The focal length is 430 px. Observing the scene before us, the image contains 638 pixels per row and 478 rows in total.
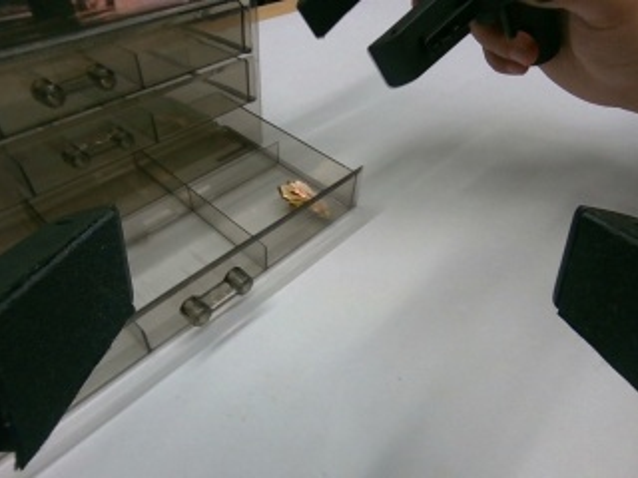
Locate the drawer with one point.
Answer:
(188,269)

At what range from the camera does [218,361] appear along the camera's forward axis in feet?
0.64

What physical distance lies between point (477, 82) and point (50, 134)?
38.2cm

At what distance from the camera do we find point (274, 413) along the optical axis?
0.18m

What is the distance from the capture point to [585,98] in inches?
11.42

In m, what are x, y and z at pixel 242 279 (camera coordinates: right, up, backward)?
(-0.037, -0.020, -0.207)

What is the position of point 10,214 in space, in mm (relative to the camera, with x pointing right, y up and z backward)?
(-150, 12, -206)

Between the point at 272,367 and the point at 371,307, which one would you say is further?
the point at 371,307

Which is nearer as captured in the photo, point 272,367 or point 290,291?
point 272,367

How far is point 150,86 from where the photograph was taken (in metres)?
0.23

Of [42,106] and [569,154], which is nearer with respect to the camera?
[42,106]

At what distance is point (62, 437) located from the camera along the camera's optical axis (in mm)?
165

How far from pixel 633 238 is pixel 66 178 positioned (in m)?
0.23

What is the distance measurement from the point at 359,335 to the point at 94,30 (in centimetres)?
18.8

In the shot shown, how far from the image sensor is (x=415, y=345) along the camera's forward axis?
205 mm

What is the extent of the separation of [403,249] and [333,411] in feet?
0.35

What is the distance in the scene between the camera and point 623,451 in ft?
0.57

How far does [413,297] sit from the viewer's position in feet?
0.74
